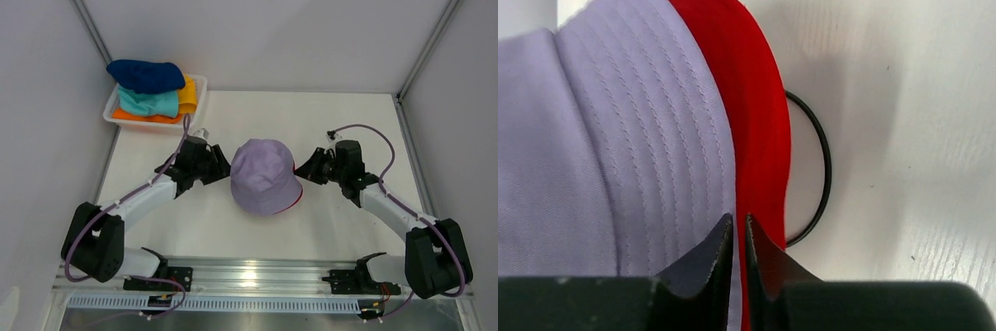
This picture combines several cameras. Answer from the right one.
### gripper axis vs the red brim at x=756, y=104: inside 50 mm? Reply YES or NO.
YES

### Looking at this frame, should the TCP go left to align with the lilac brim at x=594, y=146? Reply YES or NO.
YES

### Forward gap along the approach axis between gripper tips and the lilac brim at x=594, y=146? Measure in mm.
The lilac brim at x=594, y=146 is 12 mm ahead.

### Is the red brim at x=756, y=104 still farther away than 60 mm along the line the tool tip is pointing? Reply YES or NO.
NO

